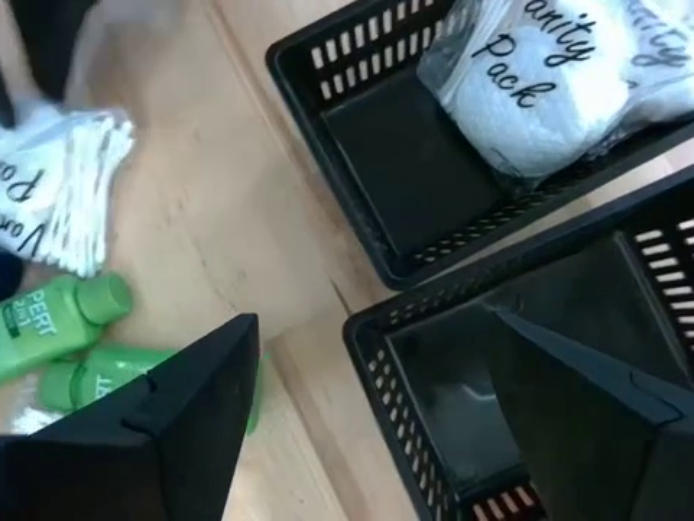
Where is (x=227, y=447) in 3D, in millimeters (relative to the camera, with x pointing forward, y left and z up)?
(84, 21, -34)

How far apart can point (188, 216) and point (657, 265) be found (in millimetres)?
226

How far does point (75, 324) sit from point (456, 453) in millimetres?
187

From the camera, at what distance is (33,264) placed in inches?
9.35

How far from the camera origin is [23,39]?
0.710 feet

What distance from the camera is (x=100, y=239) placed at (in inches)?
9.18

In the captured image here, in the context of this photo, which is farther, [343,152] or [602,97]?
[343,152]

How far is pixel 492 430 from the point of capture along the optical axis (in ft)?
0.726

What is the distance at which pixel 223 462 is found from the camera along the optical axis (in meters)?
0.082

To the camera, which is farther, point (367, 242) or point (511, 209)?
point (511, 209)

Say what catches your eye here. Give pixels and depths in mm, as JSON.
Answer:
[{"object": "black bin", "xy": [369, 161], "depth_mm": 237}, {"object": "white packet", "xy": [557, 73], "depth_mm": 177}]

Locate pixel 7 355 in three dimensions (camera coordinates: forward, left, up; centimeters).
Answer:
(21.0, 15.5, -4.3)

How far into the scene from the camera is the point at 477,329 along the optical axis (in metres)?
0.226

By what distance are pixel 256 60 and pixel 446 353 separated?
179mm

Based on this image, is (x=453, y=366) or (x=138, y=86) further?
(x=138, y=86)

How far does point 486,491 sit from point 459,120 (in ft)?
0.561

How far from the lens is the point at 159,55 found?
24.9 centimetres

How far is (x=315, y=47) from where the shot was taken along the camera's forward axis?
19.6 cm
